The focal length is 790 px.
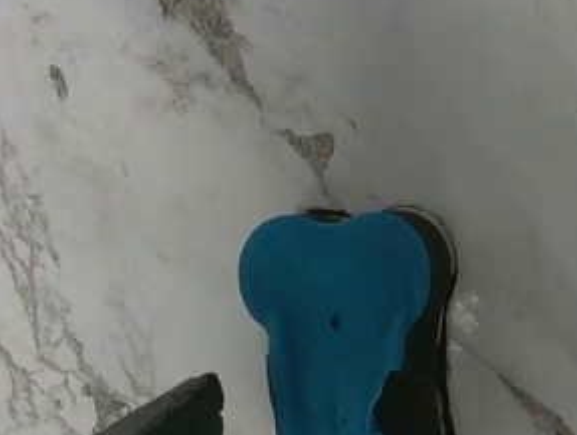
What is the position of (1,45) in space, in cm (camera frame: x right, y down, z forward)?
(-6.1, -3.7, 18.8)

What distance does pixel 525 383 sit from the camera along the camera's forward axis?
0.498 ft

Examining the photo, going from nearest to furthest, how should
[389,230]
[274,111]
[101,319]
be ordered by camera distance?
[389,230]
[274,111]
[101,319]

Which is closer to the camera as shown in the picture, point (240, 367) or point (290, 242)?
point (290, 242)

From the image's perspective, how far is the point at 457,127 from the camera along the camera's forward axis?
0.151 metres

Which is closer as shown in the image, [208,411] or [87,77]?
[208,411]

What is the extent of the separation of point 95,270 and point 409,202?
0.075m

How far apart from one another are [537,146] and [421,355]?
45 mm

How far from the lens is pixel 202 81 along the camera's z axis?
6.71 inches

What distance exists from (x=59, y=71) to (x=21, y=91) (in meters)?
0.011

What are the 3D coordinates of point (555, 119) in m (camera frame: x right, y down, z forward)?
(0.050, -0.018, 0.143)

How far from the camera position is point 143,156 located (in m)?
0.178

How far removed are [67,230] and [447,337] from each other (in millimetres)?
90

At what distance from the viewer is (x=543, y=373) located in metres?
0.150

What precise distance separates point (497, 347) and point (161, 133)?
0.274 ft

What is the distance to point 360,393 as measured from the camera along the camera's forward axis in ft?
0.470

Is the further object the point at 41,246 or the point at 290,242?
the point at 41,246

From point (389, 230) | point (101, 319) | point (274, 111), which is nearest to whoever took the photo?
point (389, 230)

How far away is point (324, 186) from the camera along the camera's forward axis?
0.535ft

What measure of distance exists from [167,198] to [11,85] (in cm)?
4.4

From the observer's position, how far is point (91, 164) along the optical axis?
0.603 feet

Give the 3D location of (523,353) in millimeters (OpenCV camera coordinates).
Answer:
(47, 27, 151)

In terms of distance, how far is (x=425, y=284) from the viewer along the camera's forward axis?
5.38 inches
